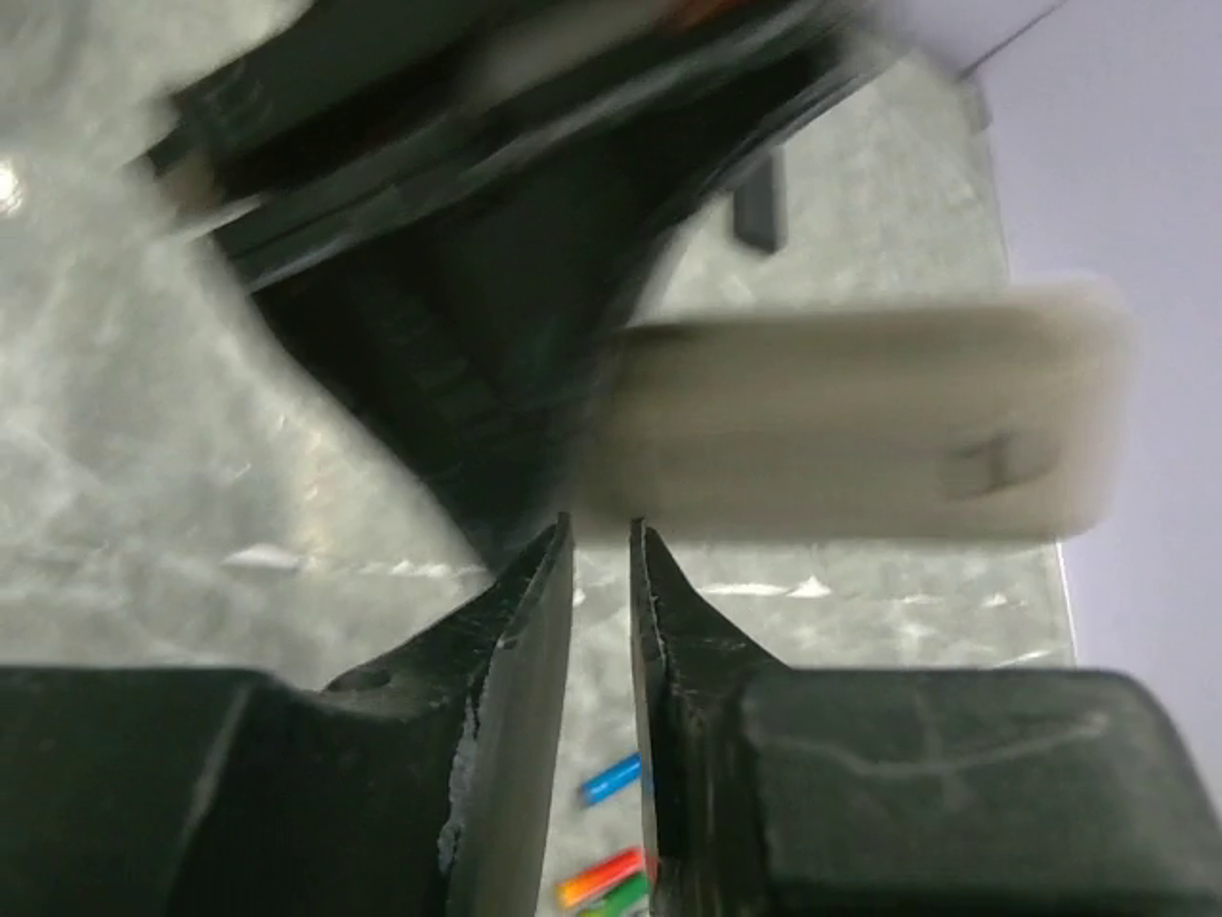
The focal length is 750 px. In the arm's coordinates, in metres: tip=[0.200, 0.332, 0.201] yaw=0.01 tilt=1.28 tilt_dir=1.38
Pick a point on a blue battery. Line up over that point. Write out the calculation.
Blue battery: at (621, 774)
Going straight down, the gripper lands at: (351, 631)
Gap right in the image: about 0.125 m
Gap up in the image: about -0.056 m
Image right, in the arm's axes = (cos(yaw), sin(yaw)) = (cos(0.01), sin(0.01)) = (1.000, 0.010)
Image up, in the arm's axes = (-sin(yaw), cos(yaw)) = (-0.010, 1.000)
Move = gap right * image right + gap up * image up = 0.125 * (1.000, 0.010) + (-0.056) * (-0.010, 1.000) = (0.126, -0.055) m
New position = tip + move = (0.200, 0.332) + (0.126, -0.055) = (0.326, 0.277) m
Distance to move = sqrt(0.126^2 + (-0.055)^2) = 0.137 m
Lined up already (within 0.02 m)? 0.137 >= 0.02, so no
